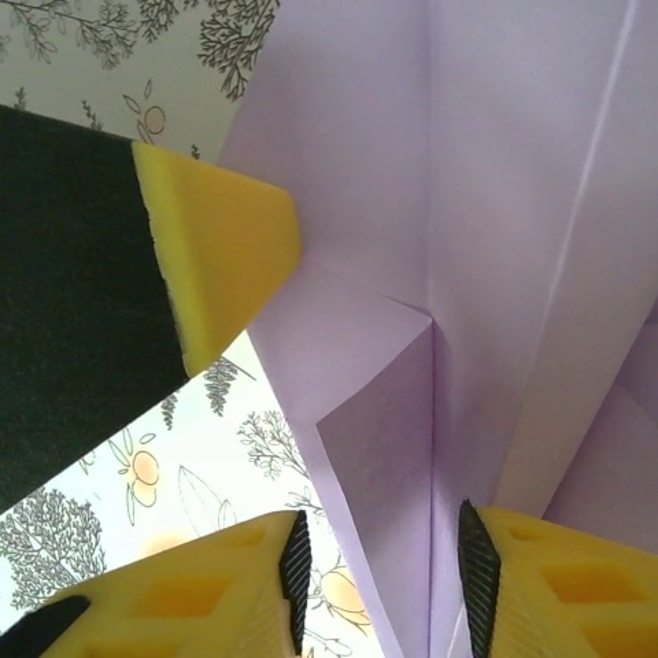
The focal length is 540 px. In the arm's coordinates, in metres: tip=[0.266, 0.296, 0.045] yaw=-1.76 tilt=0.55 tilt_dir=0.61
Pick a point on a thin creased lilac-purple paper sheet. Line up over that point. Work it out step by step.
Thin creased lilac-purple paper sheet: pixel (502, 167)
Where the gripper would land: (429, 486)
Gap right in the picture ≈ 0.019 m
Gap up in the picture ≈ 0.062 m
Picture right, in the arm's axes = (cos(yaw), sin(yaw)) = (cos(-1.76), sin(-1.76)) = (-0.188, -0.982)
Picture up, in the arm's axes = (-sin(yaw), cos(yaw)) = (0.982, -0.188)
Move = gap right × picture right + gap up × picture up = 0.019 × (-0.188, -0.982) + 0.062 × (0.982, -0.188) = (0.057, -0.030) m
Goal = tip + move = (0.266, 0.296) + (0.057, -0.030) = (0.323, 0.266) m
Distance to move = √(0.057² + (-0.030)²) = 0.064 m
Lined up before the move (within 0.02 m)? 0.064 ≥ 0.02, so no
